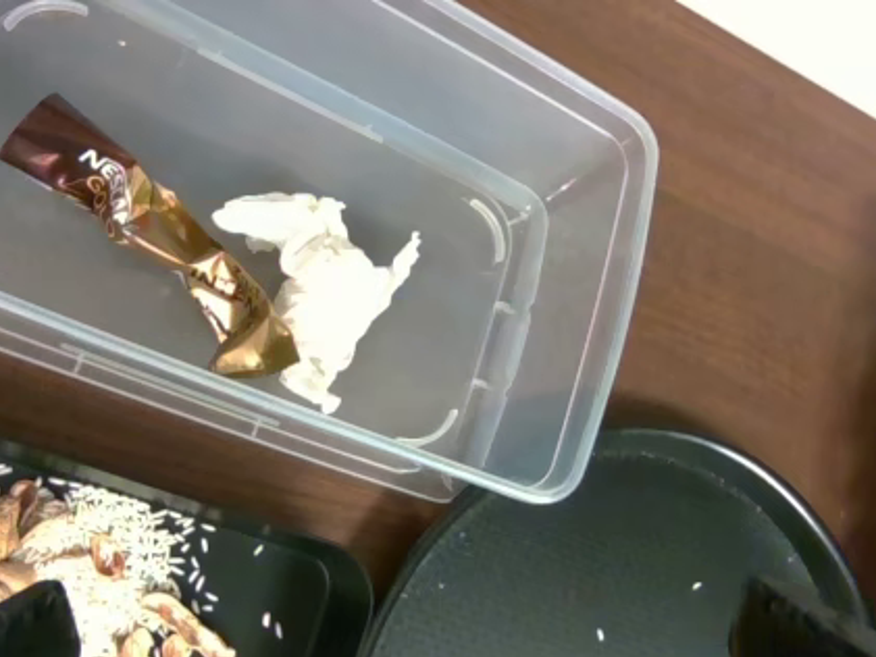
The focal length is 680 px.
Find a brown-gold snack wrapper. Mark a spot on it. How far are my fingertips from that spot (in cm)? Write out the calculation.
Where the fingertips would meet: pixel (402, 615), depth ≈ 9.5 cm
Brown-gold snack wrapper: pixel (59, 148), depth ≈ 27.8 cm
Forward = object depth - fingertip depth = 27.8 - 9.5 = 18.3 cm
Right of the fingertips ≈ -14.4 cm
Down from the fingertips ≈ -12.8 cm
Straight-line distance = √(forward² + right² + down²) = √(18.3² + (-14.4)² + (-12.8)²) = 26.6 cm
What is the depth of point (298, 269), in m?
0.308
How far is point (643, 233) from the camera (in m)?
0.295
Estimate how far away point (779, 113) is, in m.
0.497
